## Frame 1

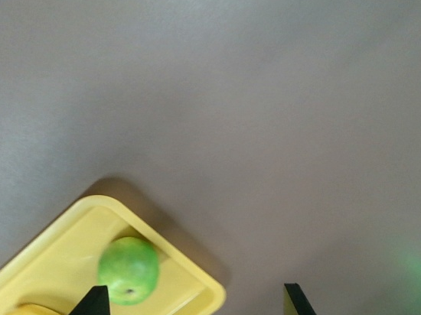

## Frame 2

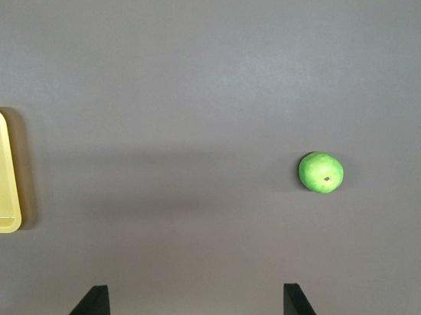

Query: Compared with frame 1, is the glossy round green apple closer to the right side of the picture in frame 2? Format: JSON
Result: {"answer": "yes"}
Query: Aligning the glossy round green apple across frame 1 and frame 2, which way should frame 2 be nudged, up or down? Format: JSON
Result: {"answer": "down"}
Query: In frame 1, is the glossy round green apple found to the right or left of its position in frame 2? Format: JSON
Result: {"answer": "left"}
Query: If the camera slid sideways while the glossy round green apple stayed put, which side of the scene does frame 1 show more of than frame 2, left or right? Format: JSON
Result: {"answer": "right"}
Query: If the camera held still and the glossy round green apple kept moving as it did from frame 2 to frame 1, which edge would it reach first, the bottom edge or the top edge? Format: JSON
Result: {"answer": "the bottom edge"}
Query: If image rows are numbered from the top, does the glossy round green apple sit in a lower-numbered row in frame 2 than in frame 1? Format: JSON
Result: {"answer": "yes"}
